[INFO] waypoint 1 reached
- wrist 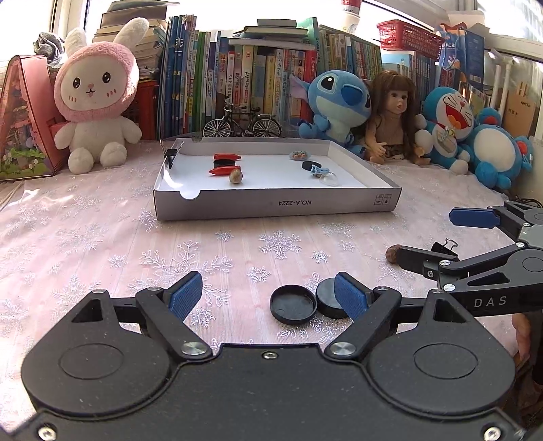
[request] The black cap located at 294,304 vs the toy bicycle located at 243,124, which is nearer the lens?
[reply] The black cap.
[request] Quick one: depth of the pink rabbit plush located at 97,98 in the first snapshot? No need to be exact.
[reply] 32 cm.
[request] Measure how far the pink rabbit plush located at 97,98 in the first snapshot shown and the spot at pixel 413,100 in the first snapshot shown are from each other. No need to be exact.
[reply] 67 cm.
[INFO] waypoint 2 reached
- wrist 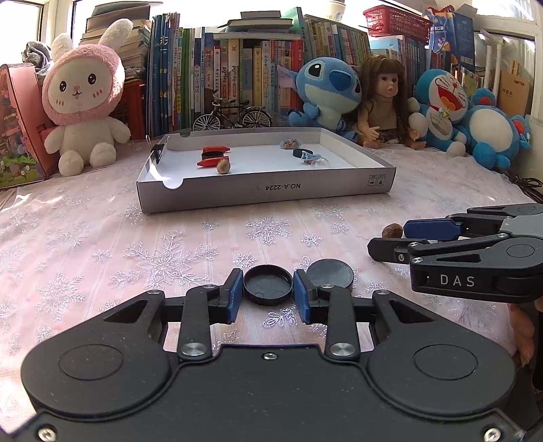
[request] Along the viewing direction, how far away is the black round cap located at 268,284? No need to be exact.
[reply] 16 cm.
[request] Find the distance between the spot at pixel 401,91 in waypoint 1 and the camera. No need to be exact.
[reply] 48 cm.
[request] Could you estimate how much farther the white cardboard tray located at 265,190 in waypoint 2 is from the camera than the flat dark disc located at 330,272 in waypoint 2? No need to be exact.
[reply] 9 cm.
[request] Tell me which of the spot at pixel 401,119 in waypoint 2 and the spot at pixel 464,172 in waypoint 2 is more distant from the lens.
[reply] The spot at pixel 401,119 in waypoint 2.
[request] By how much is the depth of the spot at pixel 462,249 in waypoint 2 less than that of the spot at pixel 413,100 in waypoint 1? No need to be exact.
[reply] 39 cm.
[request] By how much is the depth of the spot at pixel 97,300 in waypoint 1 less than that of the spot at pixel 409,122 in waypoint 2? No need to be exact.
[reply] 45 cm.
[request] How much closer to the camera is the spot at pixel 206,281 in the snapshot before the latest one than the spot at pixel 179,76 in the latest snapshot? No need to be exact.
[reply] 28 cm.
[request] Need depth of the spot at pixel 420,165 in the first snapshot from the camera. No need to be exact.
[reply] 55 cm.
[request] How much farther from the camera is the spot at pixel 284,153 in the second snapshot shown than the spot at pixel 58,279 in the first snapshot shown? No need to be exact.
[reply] 26 cm.
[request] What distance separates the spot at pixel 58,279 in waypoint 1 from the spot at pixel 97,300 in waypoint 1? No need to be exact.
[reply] 14 cm.
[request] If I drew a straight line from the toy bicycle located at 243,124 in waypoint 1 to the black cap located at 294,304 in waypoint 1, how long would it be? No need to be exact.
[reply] 48 cm.
